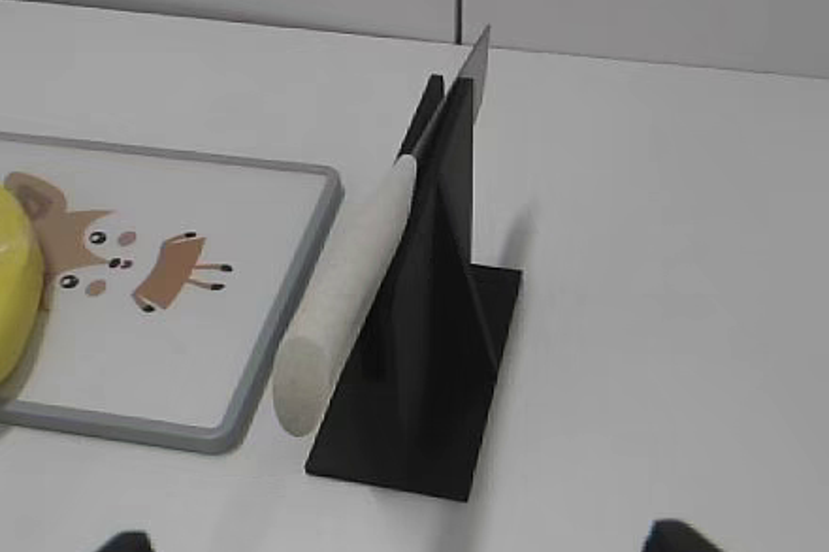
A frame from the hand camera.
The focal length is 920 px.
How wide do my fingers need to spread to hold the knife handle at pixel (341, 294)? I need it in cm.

Roughly 2.2 cm.

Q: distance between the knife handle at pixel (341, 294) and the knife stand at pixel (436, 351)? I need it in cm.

It's about 14.3 cm.

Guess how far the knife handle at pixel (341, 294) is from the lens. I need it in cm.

29.5 cm or so.

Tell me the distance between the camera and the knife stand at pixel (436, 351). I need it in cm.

Its depth is about 43.3 cm.

